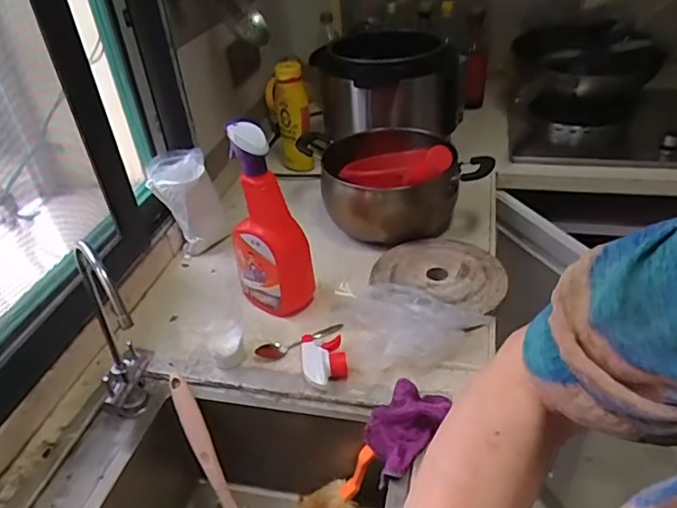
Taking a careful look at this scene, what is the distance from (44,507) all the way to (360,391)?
1.259 feet

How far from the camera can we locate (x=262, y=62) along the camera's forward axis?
1.386 m

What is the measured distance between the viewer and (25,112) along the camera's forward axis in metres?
1.094

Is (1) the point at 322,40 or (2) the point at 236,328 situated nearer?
(2) the point at 236,328

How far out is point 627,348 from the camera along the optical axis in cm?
26.0

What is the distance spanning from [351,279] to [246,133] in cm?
32.8

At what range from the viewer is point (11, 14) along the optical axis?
3.312 ft

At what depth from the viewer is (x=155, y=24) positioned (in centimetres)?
93.4

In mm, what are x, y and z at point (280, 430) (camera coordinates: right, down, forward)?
(-76, 234, 722)

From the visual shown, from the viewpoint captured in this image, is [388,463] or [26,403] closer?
[388,463]

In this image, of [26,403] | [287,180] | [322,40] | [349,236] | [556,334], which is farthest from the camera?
[322,40]

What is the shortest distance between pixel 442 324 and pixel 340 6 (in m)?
1.220

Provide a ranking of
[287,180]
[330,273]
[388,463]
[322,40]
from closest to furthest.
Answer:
1. [388,463]
2. [330,273]
3. [287,180]
4. [322,40]

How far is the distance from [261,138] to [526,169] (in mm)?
777

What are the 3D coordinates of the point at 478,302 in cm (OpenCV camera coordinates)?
(20.5, 7.1, 80.0)

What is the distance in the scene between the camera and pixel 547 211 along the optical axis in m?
1.283

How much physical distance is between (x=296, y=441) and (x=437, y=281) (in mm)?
322

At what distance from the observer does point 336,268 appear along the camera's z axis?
92.6 centimetres

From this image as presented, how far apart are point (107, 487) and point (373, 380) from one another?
13.44 inches

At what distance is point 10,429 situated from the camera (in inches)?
25.83

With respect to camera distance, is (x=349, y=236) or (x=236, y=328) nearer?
(x=236, y=328)

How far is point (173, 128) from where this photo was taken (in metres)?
1.015

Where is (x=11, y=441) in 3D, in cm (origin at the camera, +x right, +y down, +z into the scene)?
(-39.2, 22.4, 65.3)
